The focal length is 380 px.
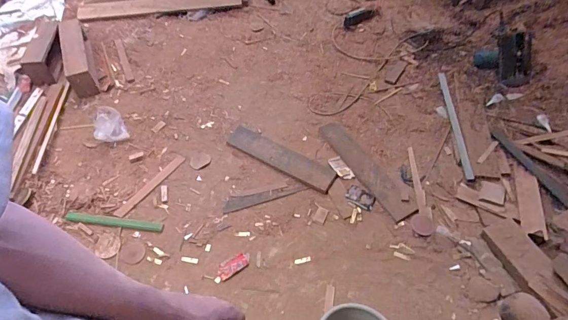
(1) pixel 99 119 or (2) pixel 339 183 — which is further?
(1) pixel 99 119

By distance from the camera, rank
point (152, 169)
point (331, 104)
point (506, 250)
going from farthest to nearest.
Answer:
point (331, 104), point (152, 169), point (506, 250)

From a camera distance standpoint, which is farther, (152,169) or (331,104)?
(331,104)

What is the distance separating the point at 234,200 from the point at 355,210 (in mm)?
505

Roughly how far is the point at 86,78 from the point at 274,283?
1.395 metres

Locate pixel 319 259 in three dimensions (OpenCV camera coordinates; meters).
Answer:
(0.133, 0.375, 1.420)

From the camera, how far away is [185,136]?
180.6cm

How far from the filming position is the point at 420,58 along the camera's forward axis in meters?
2.139

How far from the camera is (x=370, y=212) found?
1.532m

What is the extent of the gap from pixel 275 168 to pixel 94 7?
5.871 ft

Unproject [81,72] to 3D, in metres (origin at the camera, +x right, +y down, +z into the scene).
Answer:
(-1.012, -0.435, 1.890)

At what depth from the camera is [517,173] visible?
1.669 meters

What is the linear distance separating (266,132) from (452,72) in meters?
1.086

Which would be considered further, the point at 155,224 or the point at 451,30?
the point at 451,30

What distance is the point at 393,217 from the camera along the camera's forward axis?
1510mm

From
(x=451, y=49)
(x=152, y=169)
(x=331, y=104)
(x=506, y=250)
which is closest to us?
(x=506, y=250)

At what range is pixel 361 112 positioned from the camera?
188.9 cm

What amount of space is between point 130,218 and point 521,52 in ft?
6.904

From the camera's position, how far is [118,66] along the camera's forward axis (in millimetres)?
2114

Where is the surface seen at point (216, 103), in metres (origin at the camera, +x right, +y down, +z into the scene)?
(-0.345, -0.290, 1.939)

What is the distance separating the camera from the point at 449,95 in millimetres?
1962

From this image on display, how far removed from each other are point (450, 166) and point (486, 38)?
0.943 meters

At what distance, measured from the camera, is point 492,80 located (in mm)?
1978
